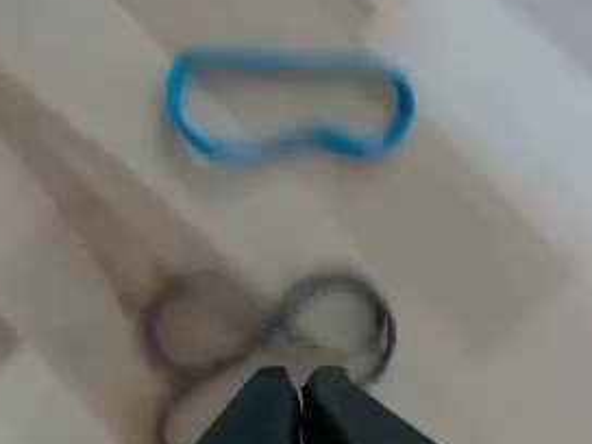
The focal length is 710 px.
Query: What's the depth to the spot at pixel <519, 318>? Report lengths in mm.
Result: 208
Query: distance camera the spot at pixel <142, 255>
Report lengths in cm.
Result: 20.0
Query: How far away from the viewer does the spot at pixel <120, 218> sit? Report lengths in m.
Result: 0.202
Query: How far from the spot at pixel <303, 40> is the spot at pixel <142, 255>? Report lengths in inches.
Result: 3.2
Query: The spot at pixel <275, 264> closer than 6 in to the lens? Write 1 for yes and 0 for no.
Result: 0
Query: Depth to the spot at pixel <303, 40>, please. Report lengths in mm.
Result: 221
